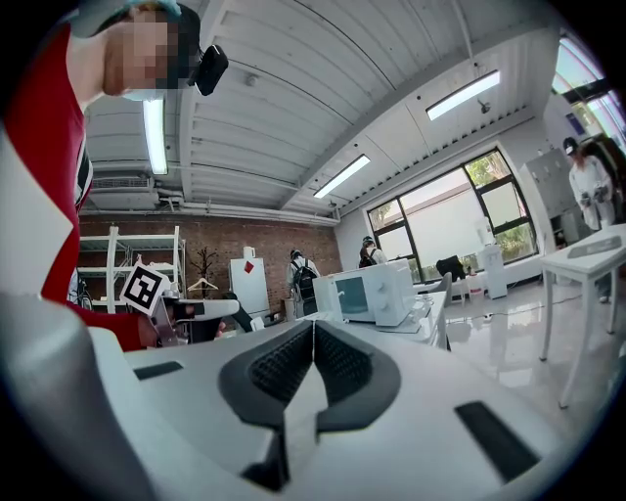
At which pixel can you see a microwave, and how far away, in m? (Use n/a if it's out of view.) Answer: column 377, row 291, 0.52 m
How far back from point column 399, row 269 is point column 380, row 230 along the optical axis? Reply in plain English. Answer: Point column 380, row 230 is 2.95 m farther back.
